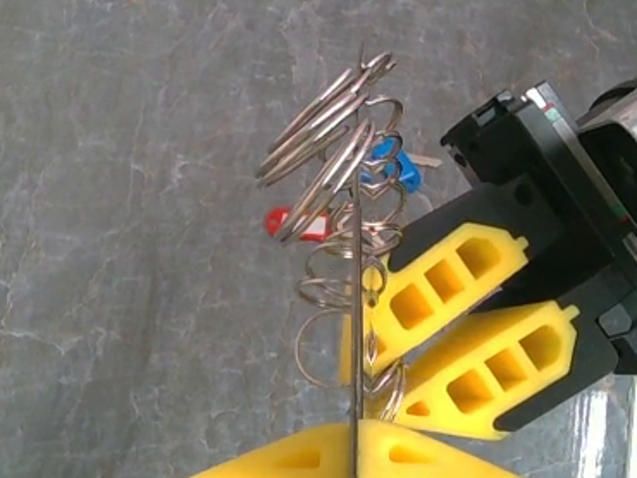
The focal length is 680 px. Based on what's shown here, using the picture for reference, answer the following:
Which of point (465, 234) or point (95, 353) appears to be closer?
point (465, 234)

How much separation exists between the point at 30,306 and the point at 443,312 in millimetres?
323

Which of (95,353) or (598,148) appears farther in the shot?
(95,353)

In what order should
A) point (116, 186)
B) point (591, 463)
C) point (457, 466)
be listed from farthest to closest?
point (116, 186)
point (591, 463)
point (457, 466)

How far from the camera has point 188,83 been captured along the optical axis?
0.526 m

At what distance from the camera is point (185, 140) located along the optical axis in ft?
1.635

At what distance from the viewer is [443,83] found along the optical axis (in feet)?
1.774

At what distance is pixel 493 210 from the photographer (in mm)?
189

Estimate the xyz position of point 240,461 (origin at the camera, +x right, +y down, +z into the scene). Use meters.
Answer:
(-0.009, 0.026, 0.081)

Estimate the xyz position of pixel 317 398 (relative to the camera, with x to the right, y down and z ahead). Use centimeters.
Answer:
(0.0, 9.5, 41.1)

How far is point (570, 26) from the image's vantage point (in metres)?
0.582

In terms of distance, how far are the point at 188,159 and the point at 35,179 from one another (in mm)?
106

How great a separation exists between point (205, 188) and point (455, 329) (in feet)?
0.981

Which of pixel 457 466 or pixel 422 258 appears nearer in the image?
pixel 457 466

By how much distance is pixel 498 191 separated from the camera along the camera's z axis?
0.624ft

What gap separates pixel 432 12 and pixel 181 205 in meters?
0.284

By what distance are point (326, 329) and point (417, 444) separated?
351 mm

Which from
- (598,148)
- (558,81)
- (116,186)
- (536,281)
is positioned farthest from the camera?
(558,81)

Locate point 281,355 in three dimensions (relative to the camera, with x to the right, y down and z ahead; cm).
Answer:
(-2.2, 7.1, 42.3)

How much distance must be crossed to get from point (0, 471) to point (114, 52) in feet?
1.042

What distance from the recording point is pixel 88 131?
0.498 m

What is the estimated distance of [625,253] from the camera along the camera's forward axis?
189 mm

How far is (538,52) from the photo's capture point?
1.849 feet
